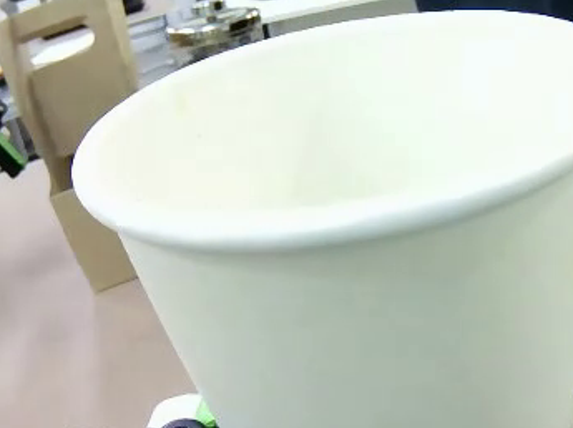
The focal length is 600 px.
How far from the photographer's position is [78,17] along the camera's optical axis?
1.543 feet

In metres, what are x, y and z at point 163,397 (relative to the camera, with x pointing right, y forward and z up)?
(-0.078, 0.361, -0.113)

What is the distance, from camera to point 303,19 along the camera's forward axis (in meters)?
1.46

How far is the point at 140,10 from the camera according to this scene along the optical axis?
2025mm

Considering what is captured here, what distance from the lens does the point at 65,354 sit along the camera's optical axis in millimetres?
421

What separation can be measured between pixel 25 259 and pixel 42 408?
23.0cm

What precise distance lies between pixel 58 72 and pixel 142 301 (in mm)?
206

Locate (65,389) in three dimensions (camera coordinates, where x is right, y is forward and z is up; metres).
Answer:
(-0.154, 0.386, -0.119)

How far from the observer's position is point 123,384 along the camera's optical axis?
0.38 metres

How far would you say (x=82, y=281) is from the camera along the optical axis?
1.659 ft

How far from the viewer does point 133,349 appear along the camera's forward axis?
41.0cm

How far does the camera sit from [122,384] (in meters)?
0.38

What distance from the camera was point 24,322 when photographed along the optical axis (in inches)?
18.40

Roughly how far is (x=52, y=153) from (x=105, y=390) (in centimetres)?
22.2

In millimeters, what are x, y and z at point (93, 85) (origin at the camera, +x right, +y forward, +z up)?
(-170, 502, 109)
